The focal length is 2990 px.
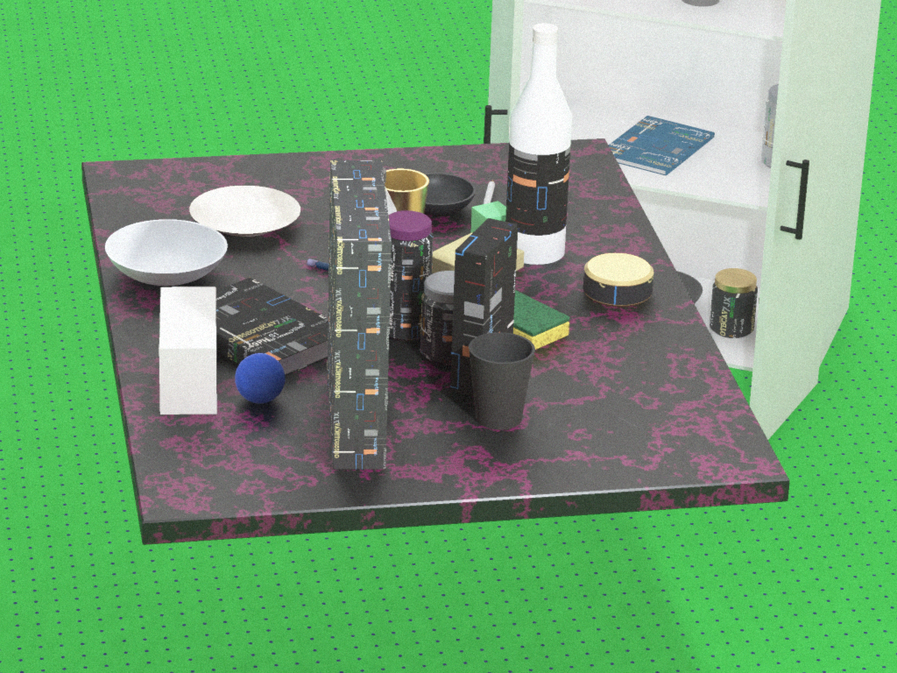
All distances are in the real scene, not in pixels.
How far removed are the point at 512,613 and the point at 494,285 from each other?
1.048 m

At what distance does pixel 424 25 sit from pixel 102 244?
2.642 m

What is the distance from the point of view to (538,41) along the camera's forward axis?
3.616 metres

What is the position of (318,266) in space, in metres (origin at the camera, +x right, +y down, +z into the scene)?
(-0.161, -0.086, 3.694)

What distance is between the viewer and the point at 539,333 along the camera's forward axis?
3.520 meters

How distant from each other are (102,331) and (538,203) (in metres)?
1.533

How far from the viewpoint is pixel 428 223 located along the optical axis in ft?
11.426

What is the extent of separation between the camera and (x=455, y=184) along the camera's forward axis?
3.886m

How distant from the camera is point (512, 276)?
343.0 centimetres

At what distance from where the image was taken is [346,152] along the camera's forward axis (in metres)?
4.005

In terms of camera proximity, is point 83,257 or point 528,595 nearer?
point 528,595

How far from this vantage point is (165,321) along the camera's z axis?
338.1 centimetres

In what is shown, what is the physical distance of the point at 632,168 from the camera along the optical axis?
496.8 cm

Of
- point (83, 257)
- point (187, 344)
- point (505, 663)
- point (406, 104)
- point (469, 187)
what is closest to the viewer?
point (187, 344)

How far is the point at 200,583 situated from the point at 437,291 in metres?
1.070

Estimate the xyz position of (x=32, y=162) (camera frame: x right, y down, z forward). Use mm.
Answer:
(-783, -328, 5634)

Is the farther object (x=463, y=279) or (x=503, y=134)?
(x=503, y=134)
